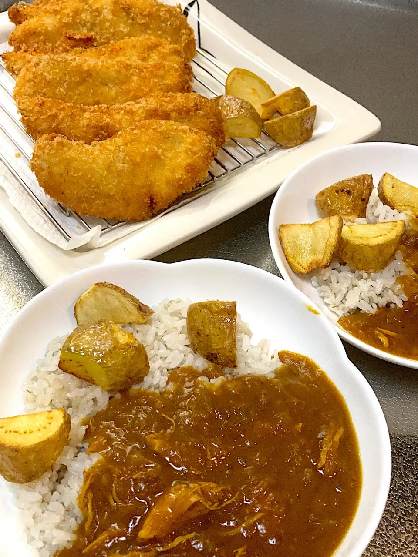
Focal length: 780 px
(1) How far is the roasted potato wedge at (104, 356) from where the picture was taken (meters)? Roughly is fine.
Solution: 0.40 meters
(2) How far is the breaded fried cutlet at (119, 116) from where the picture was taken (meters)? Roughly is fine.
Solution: 0.52 meters
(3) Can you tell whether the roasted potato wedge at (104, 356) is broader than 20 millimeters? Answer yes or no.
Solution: yes
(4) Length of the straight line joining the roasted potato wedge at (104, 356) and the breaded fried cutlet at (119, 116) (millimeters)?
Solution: 196 millimeters
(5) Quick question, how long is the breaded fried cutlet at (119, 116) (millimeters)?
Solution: 133 millimeters
